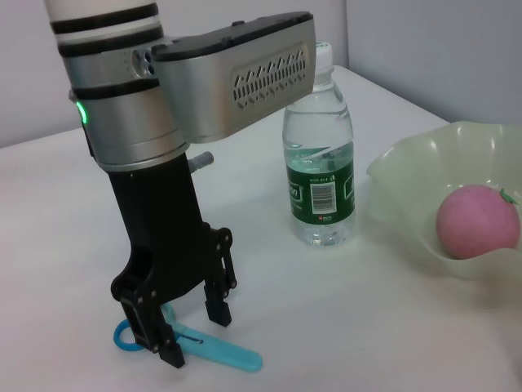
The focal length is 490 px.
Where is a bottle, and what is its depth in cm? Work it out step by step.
Location: (320, 175)
Opposite edges: (283, 145), (353, 143)
Span in the image = √((353 − 283)² + (145 − 143)²) = 70 px
Real span ≈ 5.9 cm
Depth = focal length × real span ÷ span in the image = 490 × 5.9 ÷ 70 = 41.3 cm
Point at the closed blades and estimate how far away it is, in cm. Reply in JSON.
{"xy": [221, 354], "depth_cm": 36.5}
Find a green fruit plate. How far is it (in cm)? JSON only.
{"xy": [408, 175], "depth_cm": 48.7}
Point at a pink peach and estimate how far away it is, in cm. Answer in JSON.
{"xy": [477, 221], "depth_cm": 38.6}
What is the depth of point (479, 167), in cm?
49.9
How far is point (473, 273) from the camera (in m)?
0.381
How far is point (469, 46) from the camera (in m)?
0.593
